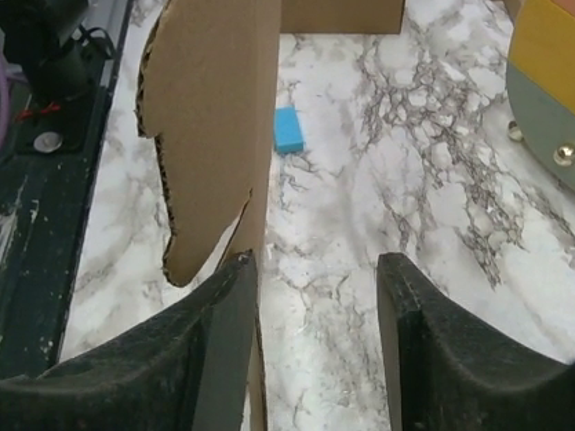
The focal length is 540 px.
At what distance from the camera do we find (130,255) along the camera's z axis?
0.524 metres

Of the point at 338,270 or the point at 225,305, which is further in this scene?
the point at 338,270

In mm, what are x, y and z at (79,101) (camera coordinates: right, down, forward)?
(-238, -132, 643)

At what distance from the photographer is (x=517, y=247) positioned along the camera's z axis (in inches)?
19.85

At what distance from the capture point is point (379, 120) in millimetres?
614

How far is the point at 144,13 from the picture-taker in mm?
762

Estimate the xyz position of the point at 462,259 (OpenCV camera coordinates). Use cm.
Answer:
(16.5, 4.2, 50.0)

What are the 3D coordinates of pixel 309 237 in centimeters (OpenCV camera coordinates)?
(2.2, 2.1, 52.4)

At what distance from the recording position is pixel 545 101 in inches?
19.55

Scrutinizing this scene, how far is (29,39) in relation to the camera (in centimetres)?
55.9

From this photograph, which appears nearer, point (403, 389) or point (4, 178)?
point (403, 389)

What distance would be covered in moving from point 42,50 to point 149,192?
0.181 m

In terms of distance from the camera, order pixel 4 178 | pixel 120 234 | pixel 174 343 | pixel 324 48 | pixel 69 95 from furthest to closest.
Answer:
pixel 324 48, pixel 69 95, pixel 4 178, pixel 120 234, pixel 174 343

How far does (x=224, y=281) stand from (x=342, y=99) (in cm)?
54.6

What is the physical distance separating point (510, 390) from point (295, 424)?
0.407 metres

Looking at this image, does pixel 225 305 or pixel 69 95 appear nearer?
pixel 225 305

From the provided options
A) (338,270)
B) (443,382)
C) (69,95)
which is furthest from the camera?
(69,95)

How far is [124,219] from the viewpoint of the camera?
0.549 metres

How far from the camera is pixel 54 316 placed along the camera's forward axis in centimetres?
49.2

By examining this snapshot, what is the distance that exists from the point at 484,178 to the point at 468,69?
0.593 ft

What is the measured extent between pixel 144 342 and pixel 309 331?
0.391 metres

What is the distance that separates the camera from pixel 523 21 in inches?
18.96

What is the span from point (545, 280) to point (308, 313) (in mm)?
220
